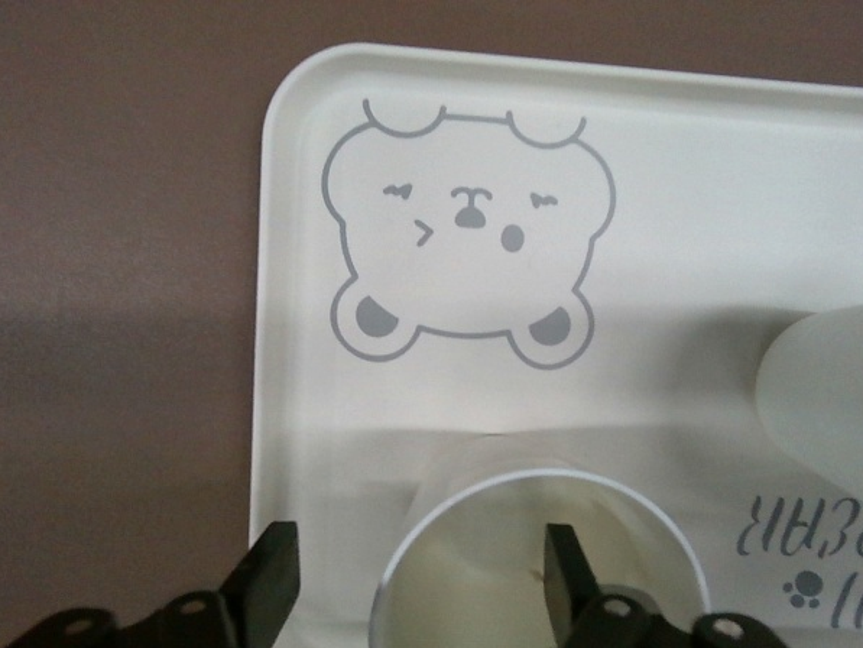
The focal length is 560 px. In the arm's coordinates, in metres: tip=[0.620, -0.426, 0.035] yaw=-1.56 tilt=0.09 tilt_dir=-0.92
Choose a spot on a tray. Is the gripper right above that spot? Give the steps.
Tray: at (558, 256)
Spot straight below the gripper: (420, 558)
Offset right in the image ≈ 0.051 m
Offset up in the image ≈ 0.094 m
Image right, in the arm's axes = (cos(yaw), sin(yaw)) = (cos(-1.56), sin(-1.56)) = (0.011, -1.000)
Image up, in the arm's axes = (-sin(yaw), cos(yaw)) = (1.000, 0.011)
Move = offset right × image right + offset up × image up = 0.051 × (0.011, -1.000) + 0.094 × (1.000, 0.011) = (0.095, -0.050) m
Goal = tip + move = (0.620, -0.426) + (0.095, -0.050) = (0.715, -0.476) m
Length of the move = √(0.095² + (-0.050)²) = 0.107 m
Lined up (within 0.02 m)? 0.107 ≥ 0.02, so no
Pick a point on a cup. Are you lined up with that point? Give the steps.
Cup: at (458, 615)
Spot straight below the gripper: (420, 558)
Offset right in the image ≈ 0.012 m
Offset up in the image ≈ -0.018 m
Image right, in the arm's axes = (cos(yaw), sin(yaw)) = (cos(-1.56), sin(-1.56)) = (0.011, -1.000)
Image up, in the arm's axes = (-sin(yaw), cos(yaw)) = (1.000, 0.011)
Move = offset right × image right + offset up × image up = 0.012 × (0.011, -1.000) + (-0.018) × (1.000, 0.011) = (-0.018, -0.012) m
Goal = tip + move = (0.620, -0.426) + (-0.018, -0.012) = (0.602, -0.438) m
Length of the move = √((-0.018)² + (-0.012)²) = 0.022 m
Lined up (within 0.02 m)? 0.022 ≥ 0.02, so no
